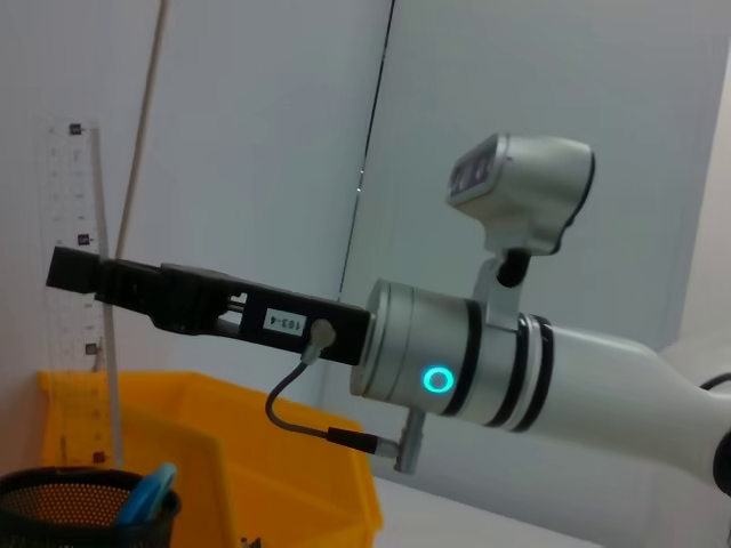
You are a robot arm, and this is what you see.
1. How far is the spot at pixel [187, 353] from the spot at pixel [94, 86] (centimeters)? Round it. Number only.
25
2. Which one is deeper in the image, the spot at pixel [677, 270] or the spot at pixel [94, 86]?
spot at pixel [677, 270]
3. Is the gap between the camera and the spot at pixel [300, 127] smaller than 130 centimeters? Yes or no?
Yes.
